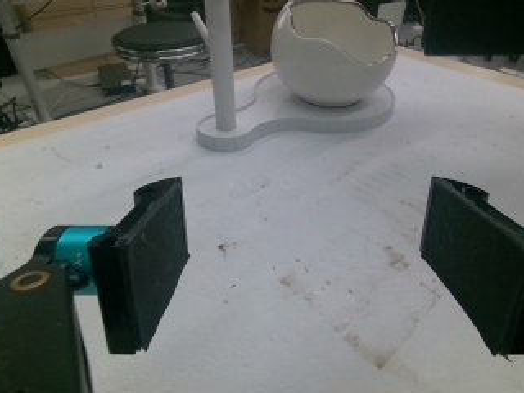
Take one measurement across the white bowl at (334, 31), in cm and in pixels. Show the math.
Physical span ≈ 12.9 cm
Edges: (272, 53), (395, 53)
Apparent span = 395 − 272 = 123 px
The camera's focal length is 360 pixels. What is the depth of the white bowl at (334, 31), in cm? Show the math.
Distance from the camera = focal length × physical span / apparent span = 360 × 12.9 / 123 = 37.8 cm
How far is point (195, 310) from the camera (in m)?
0.203
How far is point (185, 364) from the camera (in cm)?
17.8
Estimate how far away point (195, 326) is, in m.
0.195
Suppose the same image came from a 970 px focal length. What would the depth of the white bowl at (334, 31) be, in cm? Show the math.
Distance from the camera = focal length × physical span / apparent span = 970 × 12.9 / 123 = 101.7 cm
